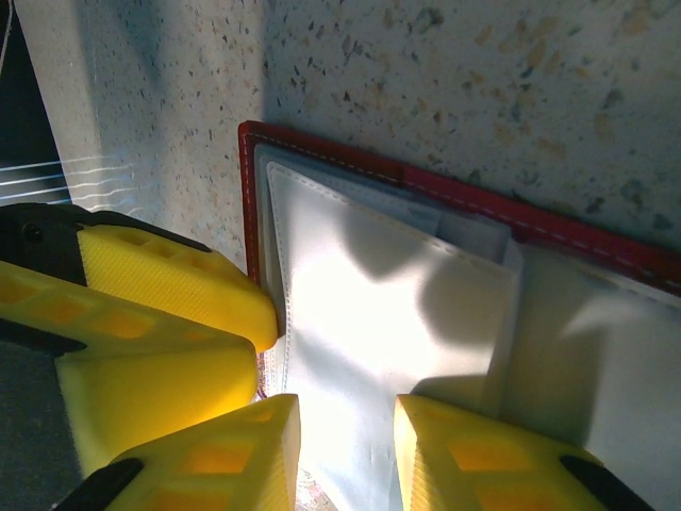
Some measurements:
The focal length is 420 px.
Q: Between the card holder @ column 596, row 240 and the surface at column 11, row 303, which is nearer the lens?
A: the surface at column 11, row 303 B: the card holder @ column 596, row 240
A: B
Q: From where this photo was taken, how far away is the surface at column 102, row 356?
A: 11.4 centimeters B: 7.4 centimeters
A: B
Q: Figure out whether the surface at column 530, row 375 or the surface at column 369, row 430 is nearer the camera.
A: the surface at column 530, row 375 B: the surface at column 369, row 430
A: A
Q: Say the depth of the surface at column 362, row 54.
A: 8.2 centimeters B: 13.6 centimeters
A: A
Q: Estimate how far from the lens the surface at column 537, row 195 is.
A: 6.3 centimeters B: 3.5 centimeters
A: A
